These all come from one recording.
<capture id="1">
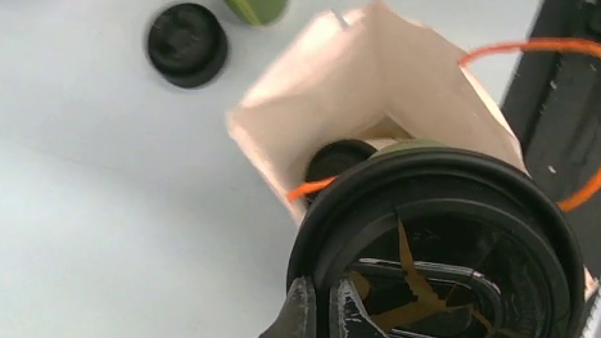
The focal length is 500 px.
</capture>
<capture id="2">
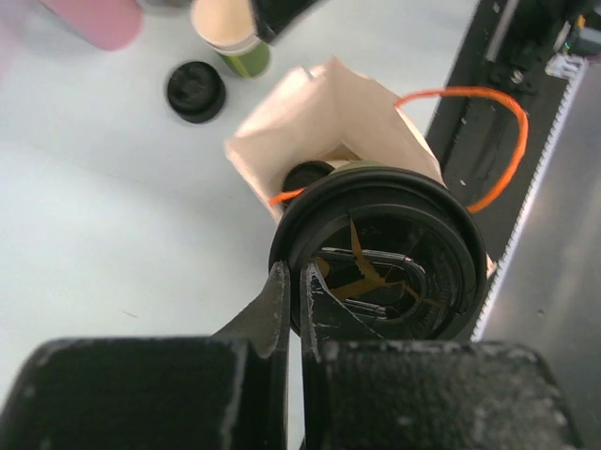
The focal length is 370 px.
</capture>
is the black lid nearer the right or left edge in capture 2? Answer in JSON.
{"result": "left"}

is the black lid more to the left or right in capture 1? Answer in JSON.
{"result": "left"}

